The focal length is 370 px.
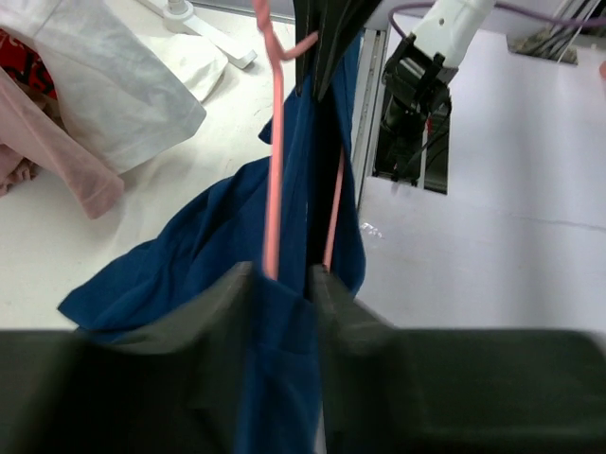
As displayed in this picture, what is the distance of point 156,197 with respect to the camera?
52.0cm

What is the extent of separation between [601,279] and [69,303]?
27.18 inches

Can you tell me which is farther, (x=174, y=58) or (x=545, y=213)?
(x=174, y=58)

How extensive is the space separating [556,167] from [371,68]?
1.147ft

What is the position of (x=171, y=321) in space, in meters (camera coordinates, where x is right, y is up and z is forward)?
(-0.030, -0.022, 0.090)

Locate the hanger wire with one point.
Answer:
(274, 189)

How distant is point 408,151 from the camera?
1.879 feet

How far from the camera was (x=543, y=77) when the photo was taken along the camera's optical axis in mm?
673

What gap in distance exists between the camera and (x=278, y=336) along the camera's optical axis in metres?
0.143

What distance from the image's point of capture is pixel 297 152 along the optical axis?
0.645 feet

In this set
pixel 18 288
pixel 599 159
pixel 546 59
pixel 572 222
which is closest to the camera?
pixel 18 288

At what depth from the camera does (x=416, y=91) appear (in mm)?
473

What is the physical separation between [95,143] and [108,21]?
0.153 metres

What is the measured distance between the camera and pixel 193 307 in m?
0.100

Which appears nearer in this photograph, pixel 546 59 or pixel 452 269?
pixel 452 269

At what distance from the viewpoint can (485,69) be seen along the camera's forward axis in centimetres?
67.4

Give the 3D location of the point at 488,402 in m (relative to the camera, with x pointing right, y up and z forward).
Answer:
(0.018, -0.016, 0.034)

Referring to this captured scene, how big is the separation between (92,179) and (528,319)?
1.830ft
